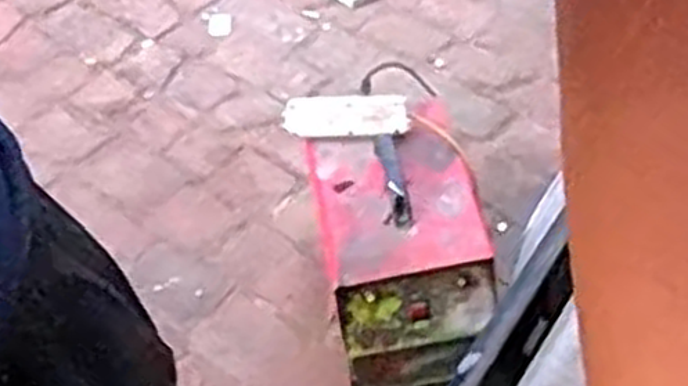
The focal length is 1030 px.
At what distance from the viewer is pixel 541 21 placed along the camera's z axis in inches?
82.55

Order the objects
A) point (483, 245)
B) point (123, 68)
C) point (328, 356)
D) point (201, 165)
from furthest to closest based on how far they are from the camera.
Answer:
point (123, 68), point (201, 165), point (328, 356), point (483, 245)

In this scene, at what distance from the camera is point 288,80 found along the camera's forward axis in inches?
78.81

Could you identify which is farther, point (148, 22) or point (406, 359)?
point (148, 22)

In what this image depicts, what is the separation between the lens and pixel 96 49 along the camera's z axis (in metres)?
2.096

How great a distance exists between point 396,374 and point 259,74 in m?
0.825

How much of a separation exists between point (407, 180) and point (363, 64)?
657 mm

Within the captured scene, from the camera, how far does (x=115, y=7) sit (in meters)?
2.172

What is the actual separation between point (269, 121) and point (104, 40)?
1.528 feet

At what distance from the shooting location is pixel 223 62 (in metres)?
2.027

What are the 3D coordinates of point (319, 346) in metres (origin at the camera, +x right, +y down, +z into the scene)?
(-0.038, 0.233, 1.574)

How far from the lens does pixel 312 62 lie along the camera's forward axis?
2.028 meters

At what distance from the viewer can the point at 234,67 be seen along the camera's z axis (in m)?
2.040

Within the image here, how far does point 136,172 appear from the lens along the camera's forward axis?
1.830 metres

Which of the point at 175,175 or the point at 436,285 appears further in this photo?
the point at 175,175

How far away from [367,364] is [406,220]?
0.200 m

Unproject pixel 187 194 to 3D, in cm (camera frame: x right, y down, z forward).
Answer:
(-27.2, 0.2, 179.1)

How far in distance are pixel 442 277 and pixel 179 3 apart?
1.071m

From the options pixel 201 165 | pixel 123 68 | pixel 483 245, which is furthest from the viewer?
pixel 123 68

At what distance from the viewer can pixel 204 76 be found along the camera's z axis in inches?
77.95

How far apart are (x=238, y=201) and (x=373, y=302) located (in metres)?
0.468

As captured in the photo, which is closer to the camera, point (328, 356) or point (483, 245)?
point (483, 245)

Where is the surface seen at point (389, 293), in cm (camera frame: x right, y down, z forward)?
(6.0, 13.3, 137.0)
